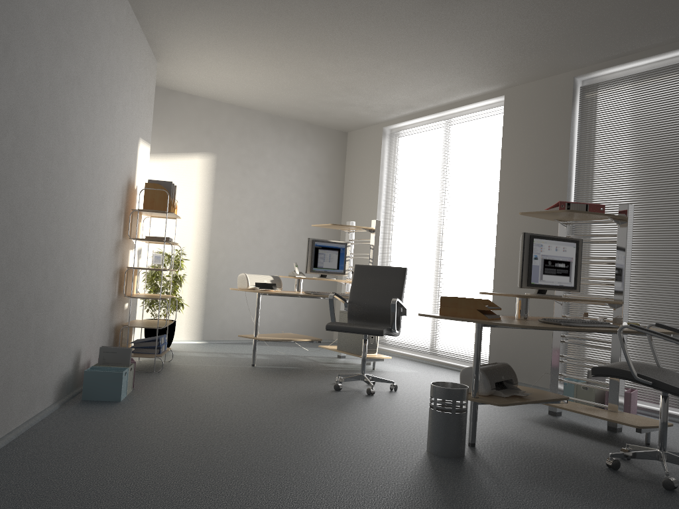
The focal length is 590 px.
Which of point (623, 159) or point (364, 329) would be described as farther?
point (623, 159)

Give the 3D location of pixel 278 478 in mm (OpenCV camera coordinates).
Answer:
(-275, 1007, 2639)

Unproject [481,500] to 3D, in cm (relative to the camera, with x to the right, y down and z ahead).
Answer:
(61, 107, 255)

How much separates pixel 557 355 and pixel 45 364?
348 centimetres

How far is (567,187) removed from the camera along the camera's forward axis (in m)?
5.43

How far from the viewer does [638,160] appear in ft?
16.3

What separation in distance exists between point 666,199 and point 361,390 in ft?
9.57

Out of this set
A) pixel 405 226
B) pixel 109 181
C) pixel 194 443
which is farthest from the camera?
pixel 405 226

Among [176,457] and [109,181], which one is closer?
[176,457]

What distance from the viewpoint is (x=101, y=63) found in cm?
405

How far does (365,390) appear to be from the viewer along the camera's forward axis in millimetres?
4855

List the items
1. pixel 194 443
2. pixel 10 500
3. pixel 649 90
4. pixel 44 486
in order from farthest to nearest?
pixel 649 90 > pixel 194 443 > pixel 44 486 > pixel 10 500

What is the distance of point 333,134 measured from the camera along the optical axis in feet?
27.2

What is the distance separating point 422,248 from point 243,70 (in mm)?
2877

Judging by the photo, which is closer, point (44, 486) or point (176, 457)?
point (44, 486)

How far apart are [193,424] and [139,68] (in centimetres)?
334

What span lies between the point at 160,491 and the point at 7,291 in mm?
1226

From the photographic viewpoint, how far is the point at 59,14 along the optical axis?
3.20 meters

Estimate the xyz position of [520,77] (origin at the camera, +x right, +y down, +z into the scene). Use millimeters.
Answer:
(1770, -1731, 5739)

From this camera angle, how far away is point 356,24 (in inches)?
190

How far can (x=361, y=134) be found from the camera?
8154mm

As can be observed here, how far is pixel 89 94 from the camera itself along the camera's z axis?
384 cm

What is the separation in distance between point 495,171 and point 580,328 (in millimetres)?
3218
